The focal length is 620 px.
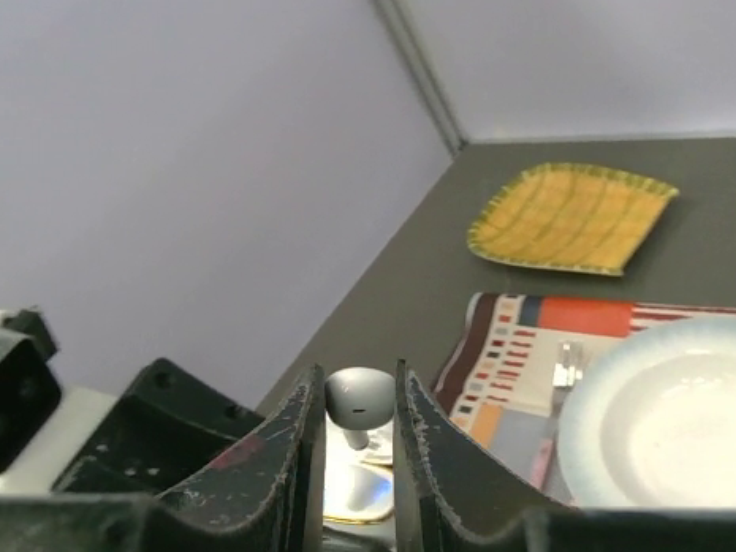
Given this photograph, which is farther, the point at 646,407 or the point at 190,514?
the point at 646,407

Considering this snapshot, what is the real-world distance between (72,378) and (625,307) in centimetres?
57.8

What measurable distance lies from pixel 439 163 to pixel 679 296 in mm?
509

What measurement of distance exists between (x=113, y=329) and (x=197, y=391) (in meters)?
0.484

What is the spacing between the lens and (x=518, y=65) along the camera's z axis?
0.845 meters

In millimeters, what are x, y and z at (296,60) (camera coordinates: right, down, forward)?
(-92, -279, 815)

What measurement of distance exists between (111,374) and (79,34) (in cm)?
36.2

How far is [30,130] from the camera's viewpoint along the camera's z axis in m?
0.622

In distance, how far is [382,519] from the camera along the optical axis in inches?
7.96

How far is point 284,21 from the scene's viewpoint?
79.7 centimetres

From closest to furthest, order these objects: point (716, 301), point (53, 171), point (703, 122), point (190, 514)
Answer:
point (190, 514), point (716, 301), point (53, 171), point (703, 122)

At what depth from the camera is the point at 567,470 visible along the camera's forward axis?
0.464 m

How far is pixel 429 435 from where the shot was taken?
0.324 ft

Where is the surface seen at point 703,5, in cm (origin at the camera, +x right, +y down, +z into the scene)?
(35.1, -28.3, 64.4)

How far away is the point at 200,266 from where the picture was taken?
2.473 feet

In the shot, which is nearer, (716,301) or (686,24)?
(716,301)

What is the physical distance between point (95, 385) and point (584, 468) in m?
0.518

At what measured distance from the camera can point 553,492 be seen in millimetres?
498

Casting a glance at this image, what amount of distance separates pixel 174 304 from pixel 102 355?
9.9 cm

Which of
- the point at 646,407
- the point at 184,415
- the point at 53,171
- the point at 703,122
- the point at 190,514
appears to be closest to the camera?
the point at 190,514

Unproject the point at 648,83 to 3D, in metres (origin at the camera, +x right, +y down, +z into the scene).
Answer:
(0.339, -0.233, 0.746)

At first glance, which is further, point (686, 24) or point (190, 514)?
point (686, 24)

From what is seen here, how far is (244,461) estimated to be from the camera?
3.50 inches
